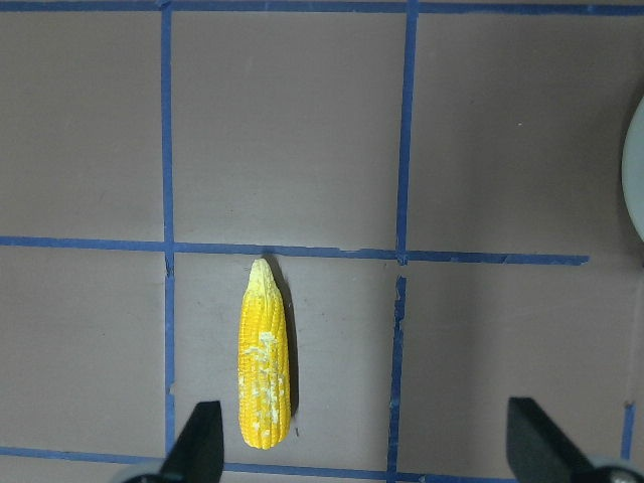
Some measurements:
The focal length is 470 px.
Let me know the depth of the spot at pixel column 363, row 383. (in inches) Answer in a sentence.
In this image, the depth of the spot at pixel column 363, row 383 is roughly 19.3 inches.
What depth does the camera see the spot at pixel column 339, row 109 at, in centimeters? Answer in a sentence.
The camera sees the spot at pixel column 339, row 109 at a depth of 45.8 centimeters.
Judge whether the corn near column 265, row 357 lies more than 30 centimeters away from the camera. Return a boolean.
True
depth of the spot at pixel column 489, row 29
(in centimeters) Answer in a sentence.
In this image, the depth of the spot at pixel column 489, row 29 is roughly 44.1 centimeters.
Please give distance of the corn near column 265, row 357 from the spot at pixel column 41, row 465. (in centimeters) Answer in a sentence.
As the crow flies, the corn near column 265, row 357 to the spot at pixel column 41, row 465 is 30.3 centimeters.
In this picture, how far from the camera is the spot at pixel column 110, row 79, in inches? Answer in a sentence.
The camera is separated from the spot at pixel column 110, row 79 by 18.4 inches.
